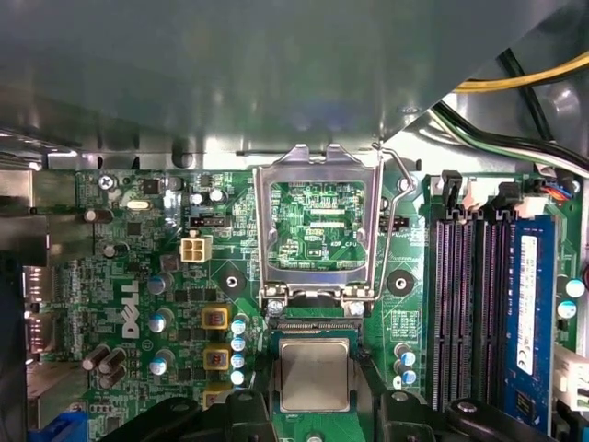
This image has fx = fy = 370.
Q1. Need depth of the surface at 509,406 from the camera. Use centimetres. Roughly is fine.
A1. 15

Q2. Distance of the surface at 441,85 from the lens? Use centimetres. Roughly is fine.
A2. 7

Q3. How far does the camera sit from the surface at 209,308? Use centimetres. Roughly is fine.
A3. 16

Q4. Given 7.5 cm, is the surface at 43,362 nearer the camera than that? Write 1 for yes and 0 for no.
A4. 0

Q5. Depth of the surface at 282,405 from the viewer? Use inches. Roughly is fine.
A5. 6

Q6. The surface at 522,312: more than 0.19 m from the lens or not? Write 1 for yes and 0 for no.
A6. 0

